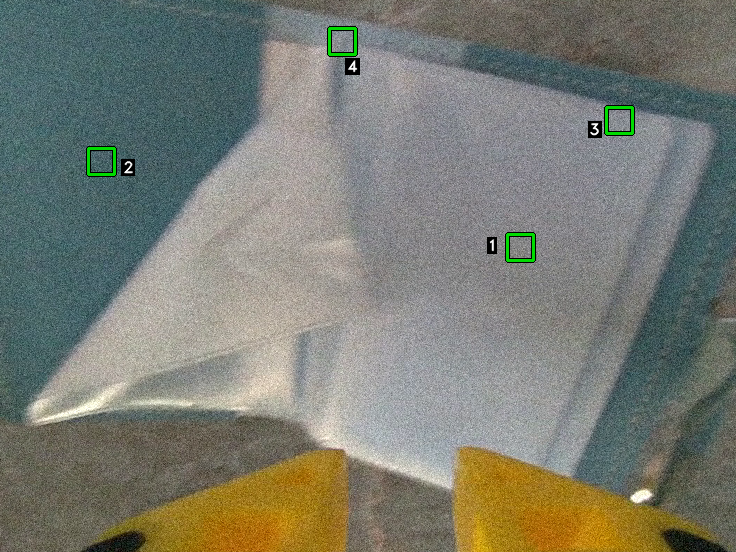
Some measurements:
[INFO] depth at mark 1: 117 millimeters
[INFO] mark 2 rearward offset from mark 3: 31 millimeters
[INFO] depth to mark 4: 114 millimeters
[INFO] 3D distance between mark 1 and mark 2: 100 millimeters
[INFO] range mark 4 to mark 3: 59 millimeters
